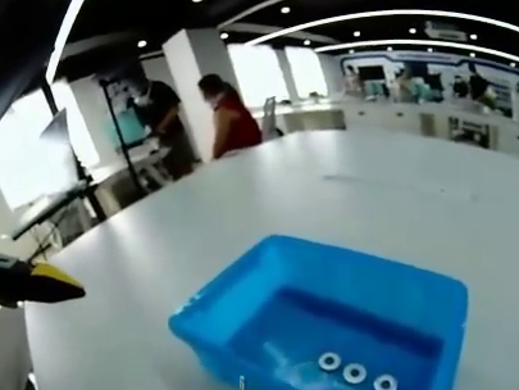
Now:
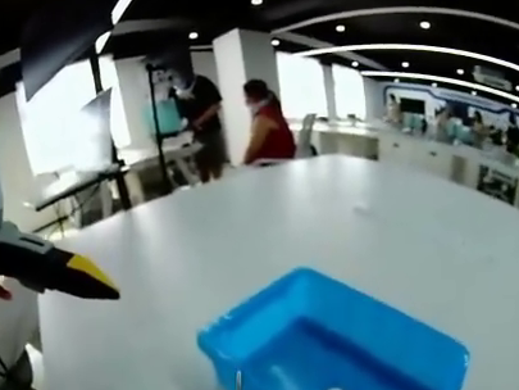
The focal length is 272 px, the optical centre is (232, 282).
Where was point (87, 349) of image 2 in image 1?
[75, 361]
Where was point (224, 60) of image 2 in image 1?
[177, 62]
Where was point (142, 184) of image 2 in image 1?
[117, 197]
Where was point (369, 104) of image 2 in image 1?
[329, 79]
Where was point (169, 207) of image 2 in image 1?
[142, 210]
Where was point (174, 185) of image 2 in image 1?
[148, 191]
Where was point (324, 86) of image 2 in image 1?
[281, 70]
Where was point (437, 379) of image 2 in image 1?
[439, 326]
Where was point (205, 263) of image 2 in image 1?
[181, 255]
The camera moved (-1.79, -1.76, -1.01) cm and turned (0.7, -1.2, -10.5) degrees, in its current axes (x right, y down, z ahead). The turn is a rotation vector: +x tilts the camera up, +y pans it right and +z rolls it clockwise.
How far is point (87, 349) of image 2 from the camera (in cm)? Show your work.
Match in image 1: (75, 361)
Lens distortion: too large to triangulate
Estimated depth: about 26.5 cm
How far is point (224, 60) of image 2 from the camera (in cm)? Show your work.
Match in image 1: (177, 62)
Lens distortion: too large to triangulate
Estimated depth: about 307.1 cm
